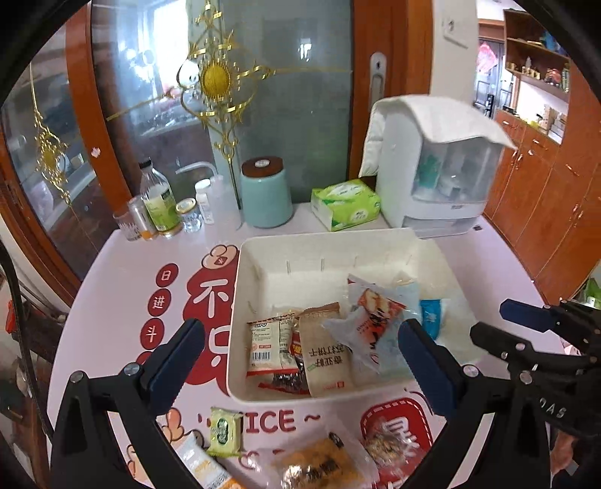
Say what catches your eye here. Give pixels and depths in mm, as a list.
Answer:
- pink printed desk (124,301): 370 mm
- small green packet (224,433): 214 mm
- white barcoded packet (269,342): 277 mm

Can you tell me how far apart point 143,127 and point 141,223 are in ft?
0.772

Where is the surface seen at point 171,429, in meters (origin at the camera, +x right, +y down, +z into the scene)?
(-0.181, 0.246, 0.218)

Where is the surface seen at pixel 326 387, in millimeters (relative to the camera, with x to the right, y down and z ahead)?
(33, 157, 241)

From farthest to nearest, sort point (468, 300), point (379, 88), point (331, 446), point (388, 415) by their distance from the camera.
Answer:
point (379, 88), point (468, 300), point (388, 415), point (331, 446)

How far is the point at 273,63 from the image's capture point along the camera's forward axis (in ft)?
1.147

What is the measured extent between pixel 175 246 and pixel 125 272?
143 millimetres

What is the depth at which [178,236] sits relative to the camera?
1.639 ft

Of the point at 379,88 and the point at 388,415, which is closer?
the point at 388,415

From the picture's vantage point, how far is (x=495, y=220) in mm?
1465

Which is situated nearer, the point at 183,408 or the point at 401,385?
the point at 401,385

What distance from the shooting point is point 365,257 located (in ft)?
1.292

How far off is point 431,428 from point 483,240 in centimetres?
47.0

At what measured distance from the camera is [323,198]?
46.6cm

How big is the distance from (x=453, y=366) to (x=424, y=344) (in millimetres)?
17

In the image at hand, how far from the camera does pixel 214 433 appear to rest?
8.38 inches

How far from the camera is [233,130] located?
1.465 ft

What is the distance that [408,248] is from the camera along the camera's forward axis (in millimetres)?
385
